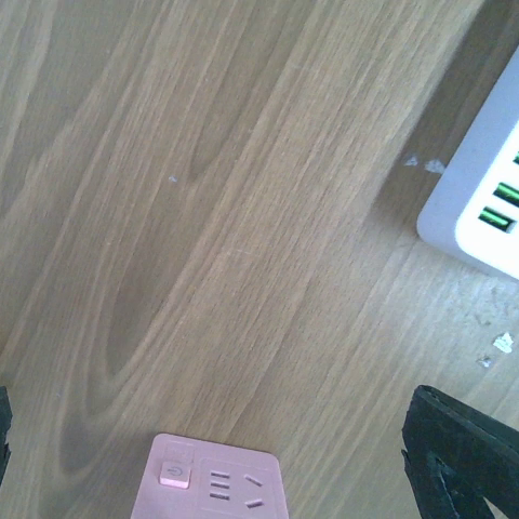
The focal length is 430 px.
To crop away whatever lies beyond the pink square plastic socket block at <195, 478>, on the side opposite the white plug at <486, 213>, which edge of the image would you trim, right or left?
Answer: left
In Hebrew reading order, which of the white plug or the pink square plastic socket block at <195, 478> would be read last?
Answer: the pink square plastic socket block
